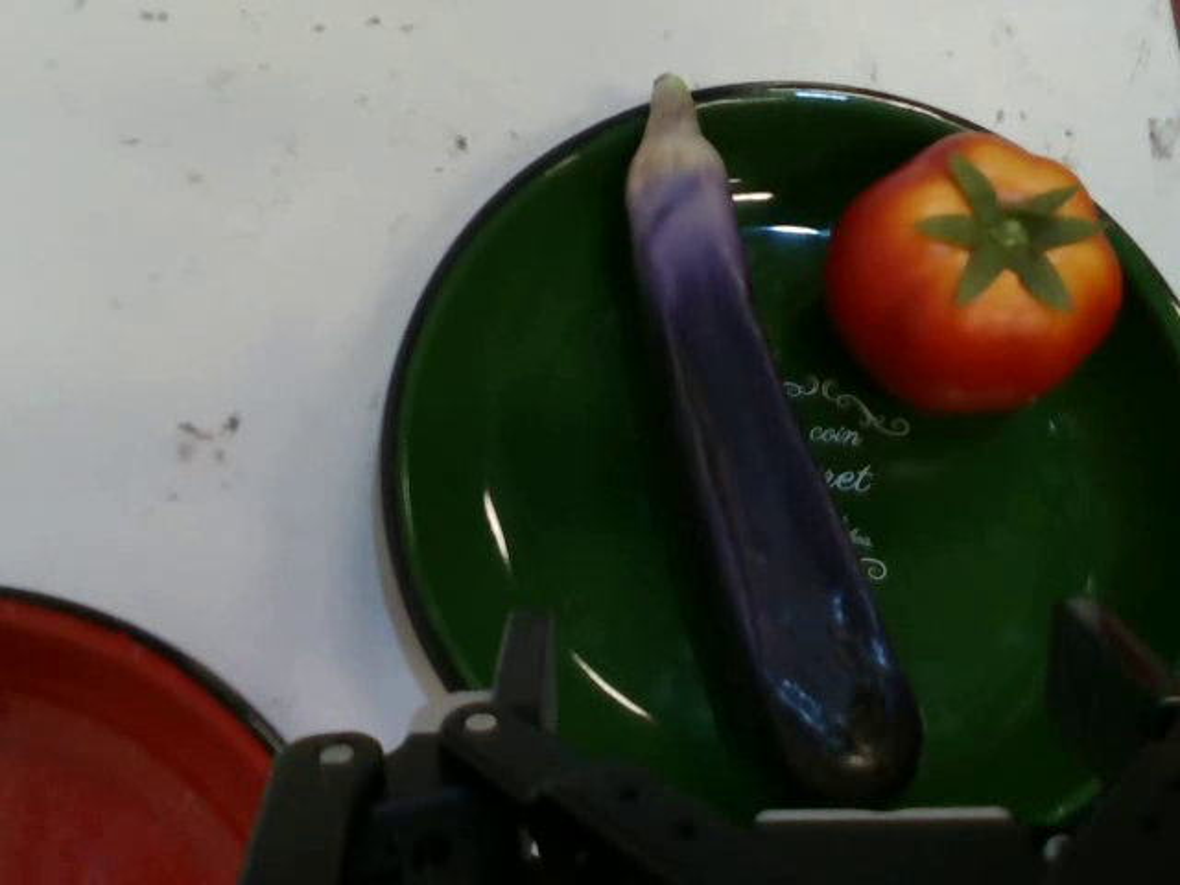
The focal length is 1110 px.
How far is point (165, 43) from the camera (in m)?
0.37
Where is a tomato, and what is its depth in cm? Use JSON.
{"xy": [968, 277], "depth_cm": 27.9}
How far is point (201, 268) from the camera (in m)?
0.34
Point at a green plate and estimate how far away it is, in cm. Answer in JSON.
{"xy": [537, 445], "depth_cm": 32.1}
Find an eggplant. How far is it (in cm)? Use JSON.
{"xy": [738, 424], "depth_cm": 28.7}
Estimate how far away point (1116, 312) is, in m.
0.29
